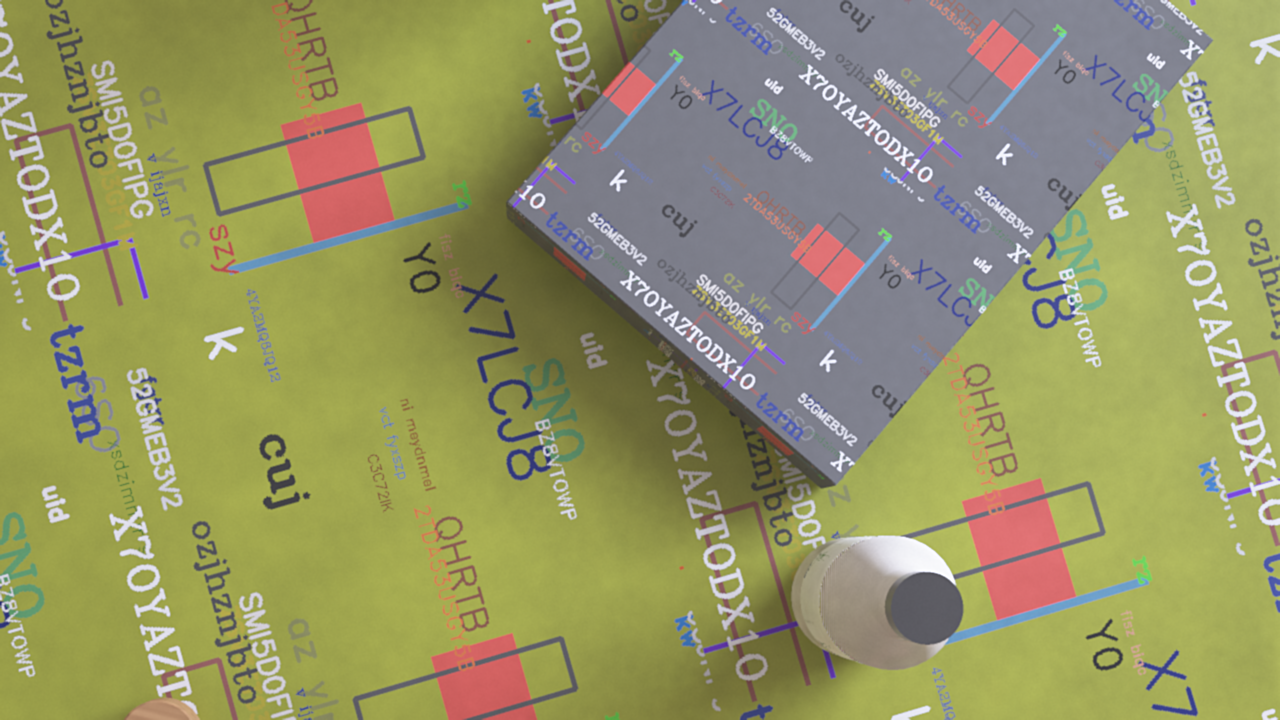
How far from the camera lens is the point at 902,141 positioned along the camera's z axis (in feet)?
3.797

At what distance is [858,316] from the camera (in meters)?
1.149

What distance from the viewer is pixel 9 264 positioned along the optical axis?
118.9cm

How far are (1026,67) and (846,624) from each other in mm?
305

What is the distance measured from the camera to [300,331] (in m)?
1.194

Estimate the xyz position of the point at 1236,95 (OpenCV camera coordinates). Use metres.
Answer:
(0.310, -0.138, 1.227)

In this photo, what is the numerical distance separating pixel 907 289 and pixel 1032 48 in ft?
0.445

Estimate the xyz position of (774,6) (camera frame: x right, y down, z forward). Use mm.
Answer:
(66, -174, 1160)

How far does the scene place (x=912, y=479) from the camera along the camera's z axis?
47.35 inches

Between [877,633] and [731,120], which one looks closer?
[877,633]

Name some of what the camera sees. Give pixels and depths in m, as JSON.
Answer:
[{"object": "box", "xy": [840, 187], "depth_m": 1.154}]

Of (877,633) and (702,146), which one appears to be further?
(702,146)

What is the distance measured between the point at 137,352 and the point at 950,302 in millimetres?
407

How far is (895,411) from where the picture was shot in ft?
3.762

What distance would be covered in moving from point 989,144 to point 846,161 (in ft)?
0.234

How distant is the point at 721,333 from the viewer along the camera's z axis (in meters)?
1.146

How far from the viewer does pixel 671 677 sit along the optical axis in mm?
1189
